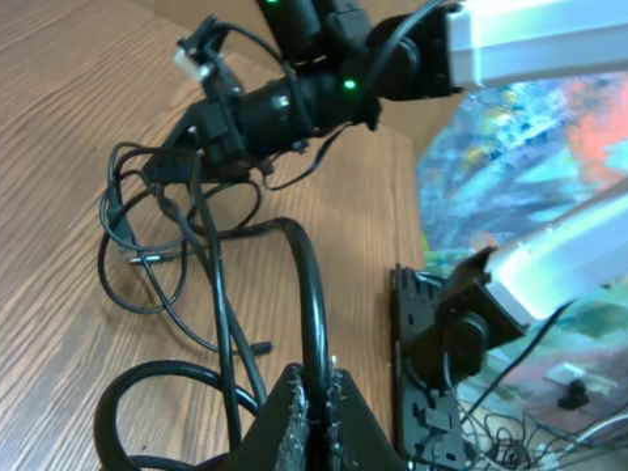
> Guess how far pixel (59, 247) is from the lens. (Unit: metres) A rough figure will do. Reply in plain English.
The camera is 0.41 meters from pixel (59, 247).
> Tell me: pixel (457, 107) or pixel (472, 338), which is nearer the camera? Reply in plain English.
That's pixel (472, 338).
> i need the depth for pixel (561, 415)
(Unit: metres) A rough figure will do. Reply in plain English.
The depth is 1.51 meters.
> which one is more distant pixel (475, 105) or pixel (245, 309)
Reply in plain English.
The more distant is pixel (475, 105).
> In this picture, how far from the camera is pixel (393, 73) in metres? A rough figure will do. Reply in plain English.
Depth: 0.30 meters.
> Using depth, how far is pixel (561, 415) from pixel (393, 73) in metres? A rough figure will do. Reply in plain English.
I'd say 1.67 meters.
